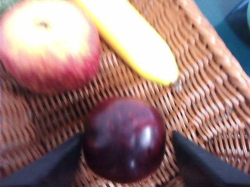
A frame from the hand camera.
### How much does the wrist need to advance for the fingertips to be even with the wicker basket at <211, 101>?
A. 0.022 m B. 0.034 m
B

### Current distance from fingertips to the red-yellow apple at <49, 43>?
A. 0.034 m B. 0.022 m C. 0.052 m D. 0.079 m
D

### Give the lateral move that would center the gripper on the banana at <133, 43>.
0.003 m to the right.

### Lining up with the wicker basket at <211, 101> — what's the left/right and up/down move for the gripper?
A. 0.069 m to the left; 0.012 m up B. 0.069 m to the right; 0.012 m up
B

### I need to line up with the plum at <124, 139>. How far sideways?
0.003 m to the left.

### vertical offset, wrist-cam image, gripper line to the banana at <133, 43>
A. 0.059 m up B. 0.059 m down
A

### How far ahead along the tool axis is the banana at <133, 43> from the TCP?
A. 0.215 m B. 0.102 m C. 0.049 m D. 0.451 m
C

